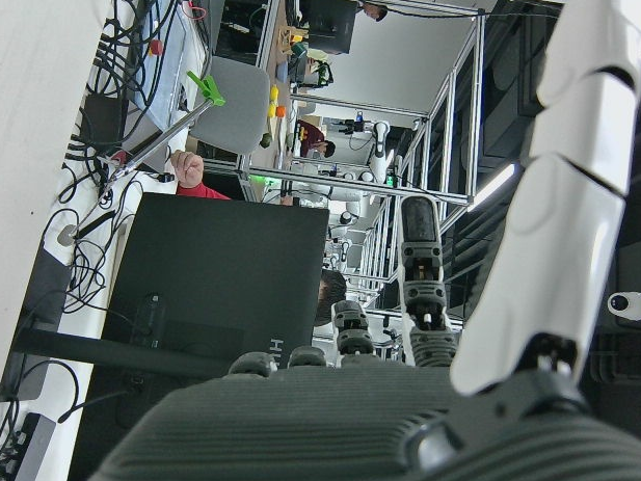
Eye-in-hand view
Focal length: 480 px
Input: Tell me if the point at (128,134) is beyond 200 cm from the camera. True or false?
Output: false
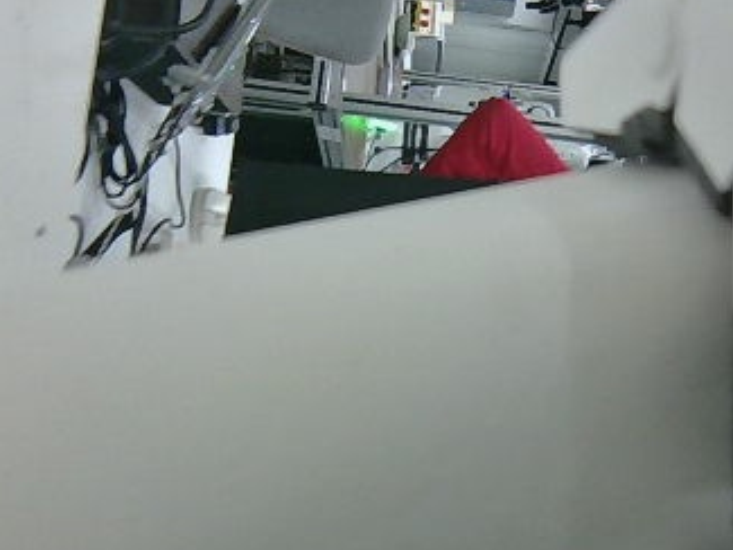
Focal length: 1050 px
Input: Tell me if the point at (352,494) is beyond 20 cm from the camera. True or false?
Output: false
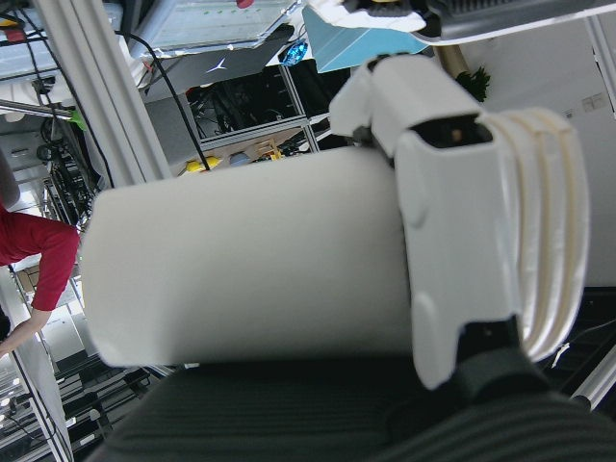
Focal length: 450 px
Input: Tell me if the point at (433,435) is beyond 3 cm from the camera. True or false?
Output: true
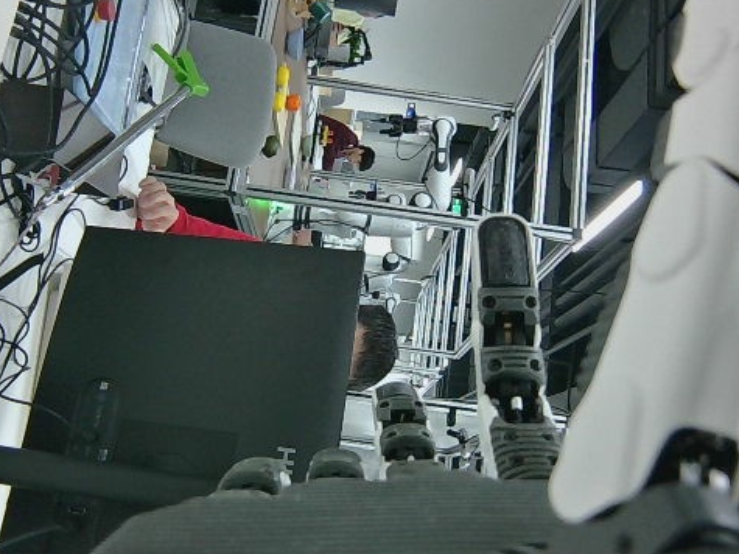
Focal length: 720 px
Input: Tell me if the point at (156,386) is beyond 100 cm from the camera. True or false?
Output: false
